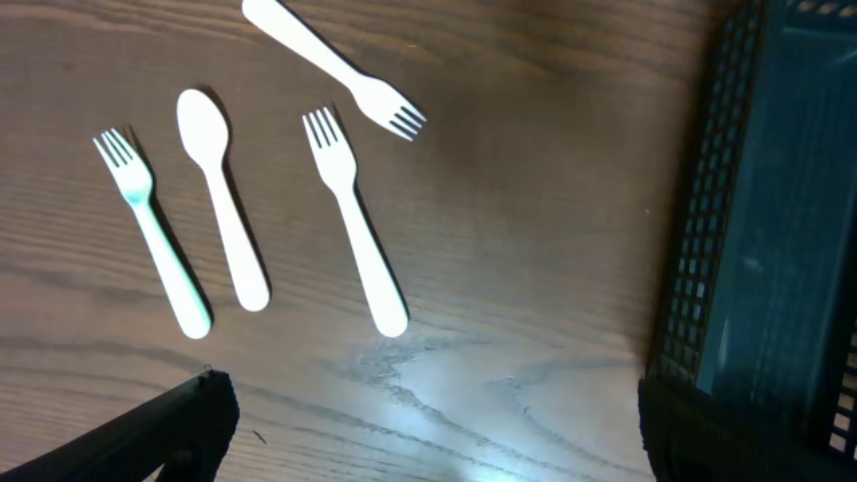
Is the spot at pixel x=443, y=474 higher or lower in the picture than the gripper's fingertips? lower
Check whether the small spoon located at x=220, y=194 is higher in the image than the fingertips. yes
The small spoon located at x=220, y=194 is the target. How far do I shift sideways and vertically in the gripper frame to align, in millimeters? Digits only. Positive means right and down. [-151, 34]
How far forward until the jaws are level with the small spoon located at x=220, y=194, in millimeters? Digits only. 222
